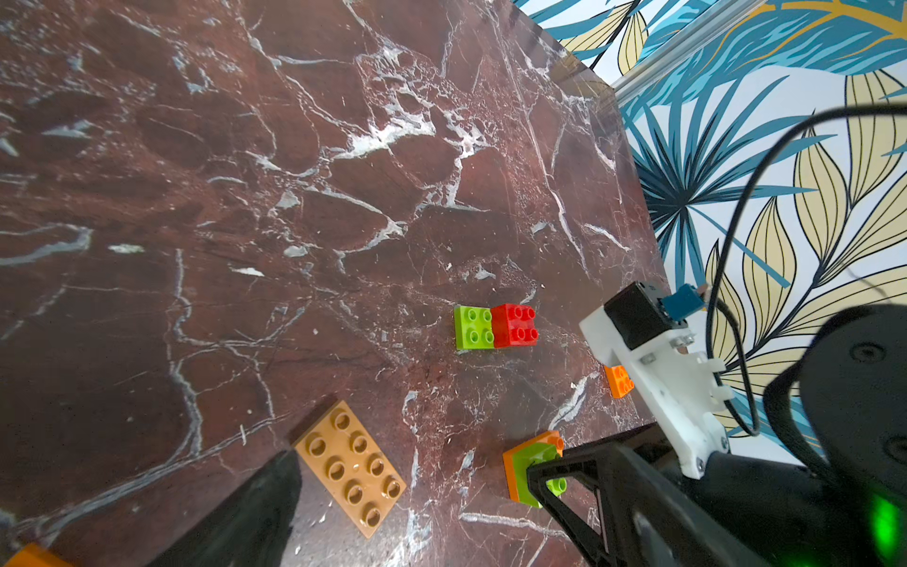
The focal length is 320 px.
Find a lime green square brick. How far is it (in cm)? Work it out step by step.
Pixel: (470, 317)
Endpoints: (472, 306), (475, 348)
Apparent size = √((475 − 472)² + (348 − 306)²) = 42 px
True size ≈ 3.1 cm
Distance from the camera = focal length × true size ÷ apparent size = 320 × 3.1 ÷ 42 = 23.6 cm
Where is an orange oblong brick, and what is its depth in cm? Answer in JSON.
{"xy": [621, 386], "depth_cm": 36.9}
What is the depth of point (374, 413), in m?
0.201
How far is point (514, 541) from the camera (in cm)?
23.9
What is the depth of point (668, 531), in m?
0.069
